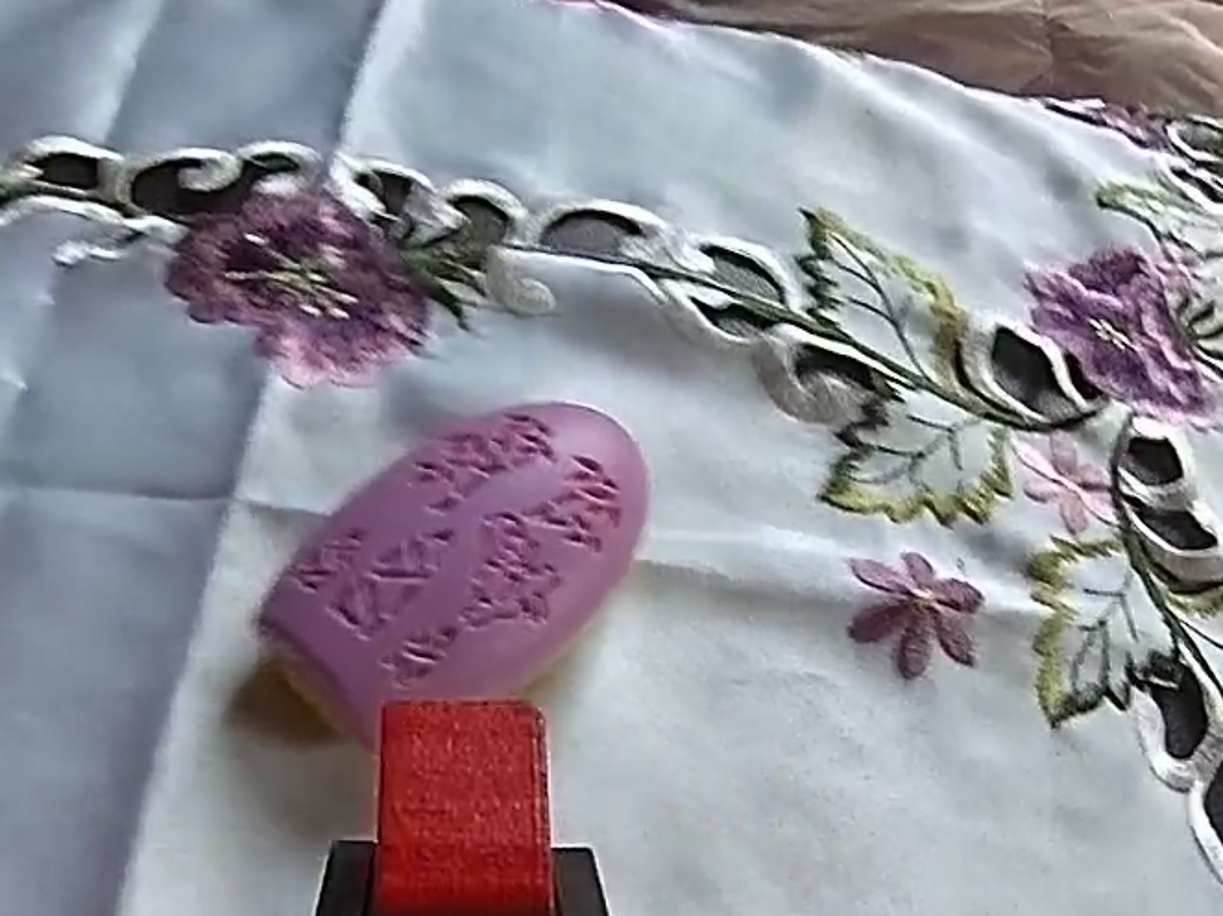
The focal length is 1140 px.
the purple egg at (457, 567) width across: 1.6in
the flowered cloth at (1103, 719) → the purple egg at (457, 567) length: 5.2in
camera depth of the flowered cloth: 7.8in
